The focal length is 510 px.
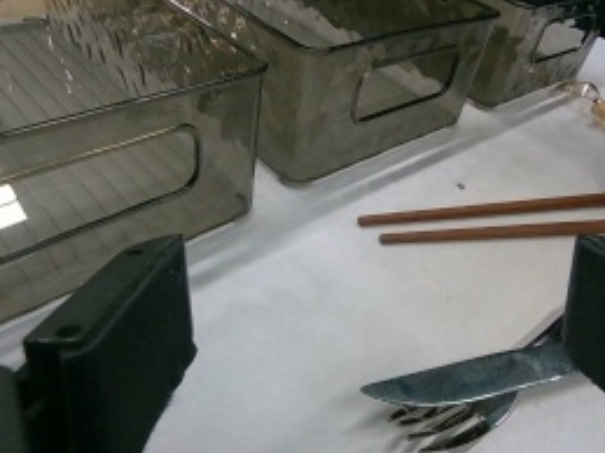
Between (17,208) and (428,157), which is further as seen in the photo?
(428,157)

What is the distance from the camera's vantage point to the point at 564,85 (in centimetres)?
41.0

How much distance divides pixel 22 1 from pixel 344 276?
12.33 inches

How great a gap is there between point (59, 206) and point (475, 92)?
283mm

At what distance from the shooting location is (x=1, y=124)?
27.8cm

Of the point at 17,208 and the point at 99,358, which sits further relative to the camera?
the point at 17,208

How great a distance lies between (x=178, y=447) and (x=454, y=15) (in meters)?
0.291

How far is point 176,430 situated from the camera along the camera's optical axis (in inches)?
6.61

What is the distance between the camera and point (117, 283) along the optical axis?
8.0cm

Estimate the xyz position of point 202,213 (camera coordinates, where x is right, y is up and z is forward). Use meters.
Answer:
(-0.043, 0.006, 0.226)

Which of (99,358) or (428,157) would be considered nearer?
(99,358)

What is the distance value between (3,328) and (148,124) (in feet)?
0.295

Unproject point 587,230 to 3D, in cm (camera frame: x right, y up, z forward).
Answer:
(15.9, -0.2, 27.1)

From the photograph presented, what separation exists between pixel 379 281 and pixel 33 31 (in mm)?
307

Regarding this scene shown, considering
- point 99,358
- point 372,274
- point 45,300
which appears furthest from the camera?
point 372,274

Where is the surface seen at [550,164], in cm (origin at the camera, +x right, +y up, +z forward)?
(16.2, 4.1, 32.1)

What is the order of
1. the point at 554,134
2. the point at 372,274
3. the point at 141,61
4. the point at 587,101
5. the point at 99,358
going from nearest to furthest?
the point at 99,358 < the point at 372,274 < the point at 141,61 < the point at 554,134 < the point at 587,101

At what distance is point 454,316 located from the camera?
0.216 meters

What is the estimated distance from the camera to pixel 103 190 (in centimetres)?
24.6

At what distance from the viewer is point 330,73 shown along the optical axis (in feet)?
0.756

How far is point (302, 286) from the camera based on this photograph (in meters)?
0.220

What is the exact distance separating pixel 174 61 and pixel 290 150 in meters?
0.072

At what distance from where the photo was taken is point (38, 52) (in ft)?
1.124
